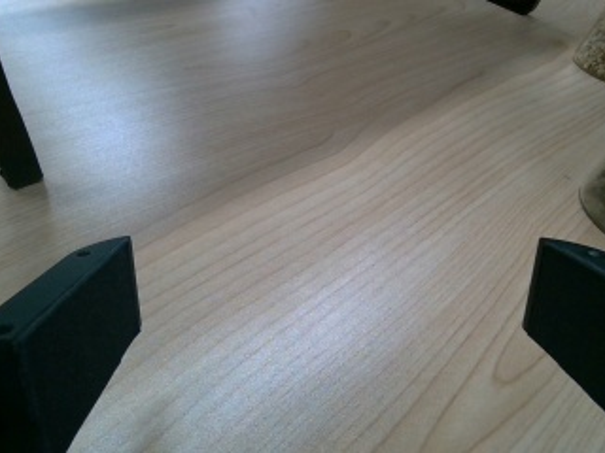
Input: Point (543, 53) — depth? In cm, please. Number only.
Output: 34
Input: Check whether the distance from the camera to point (201, 195) exceeds 30 centimeters. Return a boolean.
Output: False
Input: Distance from camera: which is greater, point (86, 68) or point (469, 416)?
Output: point (86, 68)
Input: Report the depth value at point (560, 174). In cm, please. Number only.
Output: 23
Input: How far does the camera sit from point (537, 85)? In cm, please. Number only.
Output: 30
Input: Is point (154, 285) less than 20 centimeters from the camera? Return a boolean.
Output: True
